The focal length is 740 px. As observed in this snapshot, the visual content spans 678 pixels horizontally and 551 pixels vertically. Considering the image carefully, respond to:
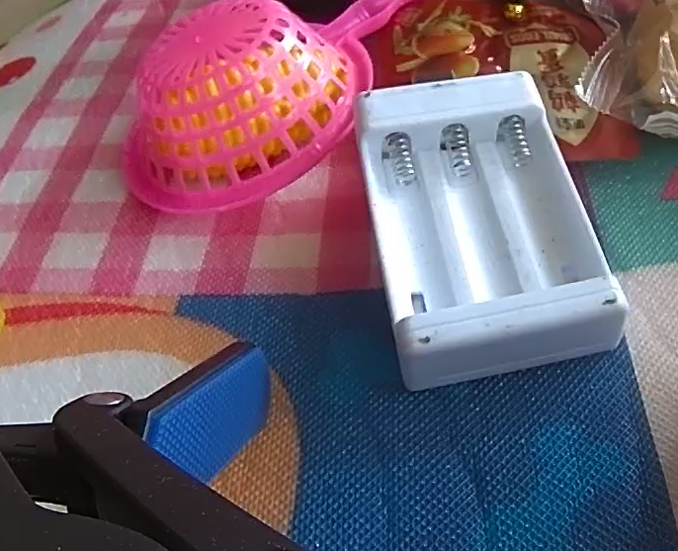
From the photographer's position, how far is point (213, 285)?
0.189 meters

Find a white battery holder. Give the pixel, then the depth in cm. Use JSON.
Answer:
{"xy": [484, 225], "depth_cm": 17.2}

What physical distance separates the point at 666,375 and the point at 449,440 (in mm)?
50

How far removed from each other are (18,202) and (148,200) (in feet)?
0.165

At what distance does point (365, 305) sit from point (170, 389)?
0.069 meters

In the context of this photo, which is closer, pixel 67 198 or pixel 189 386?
pixel 189 386

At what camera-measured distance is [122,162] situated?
0.229m

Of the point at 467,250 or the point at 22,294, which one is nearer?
the point at 467,250

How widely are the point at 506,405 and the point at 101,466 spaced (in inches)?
3.68

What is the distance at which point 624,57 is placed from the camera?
0.190 m

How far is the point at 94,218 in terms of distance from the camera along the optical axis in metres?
0.212

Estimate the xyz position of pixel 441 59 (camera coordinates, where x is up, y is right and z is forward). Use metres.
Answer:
(0.067, 0.031, 0.221)

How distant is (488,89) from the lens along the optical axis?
7.15 inches

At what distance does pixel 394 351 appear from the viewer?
0.167 metres

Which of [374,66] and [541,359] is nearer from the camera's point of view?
[541,359]

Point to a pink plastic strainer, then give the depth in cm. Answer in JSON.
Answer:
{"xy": [244, 100], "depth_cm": 19.3}

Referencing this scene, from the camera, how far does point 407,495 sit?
0.142 metres

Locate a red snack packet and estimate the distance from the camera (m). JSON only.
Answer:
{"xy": [494, 45], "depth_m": 0.222}

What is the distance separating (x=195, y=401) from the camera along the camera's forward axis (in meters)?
0.120

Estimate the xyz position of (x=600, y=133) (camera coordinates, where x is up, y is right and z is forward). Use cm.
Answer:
(4.0, 7.5, 20.0)
